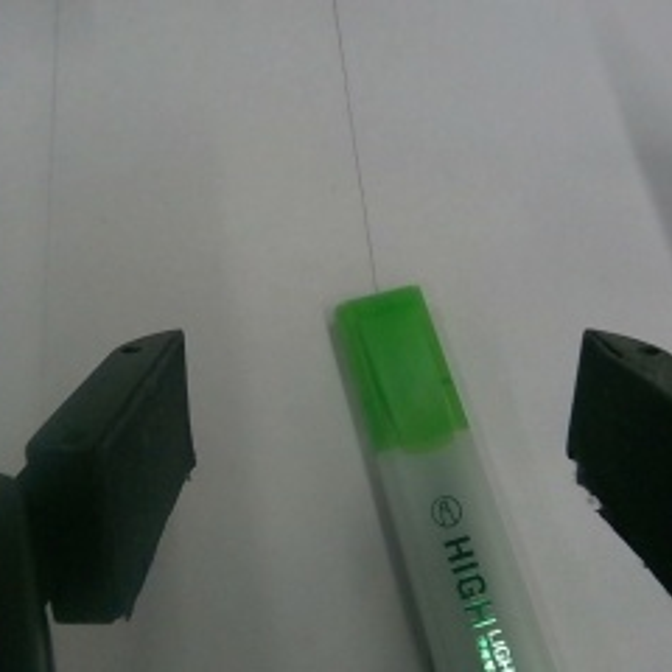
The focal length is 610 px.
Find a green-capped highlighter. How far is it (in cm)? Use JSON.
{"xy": [483, 625], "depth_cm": 13.0}
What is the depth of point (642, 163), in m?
0.185
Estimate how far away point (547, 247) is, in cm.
17.5
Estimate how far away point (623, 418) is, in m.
0.087
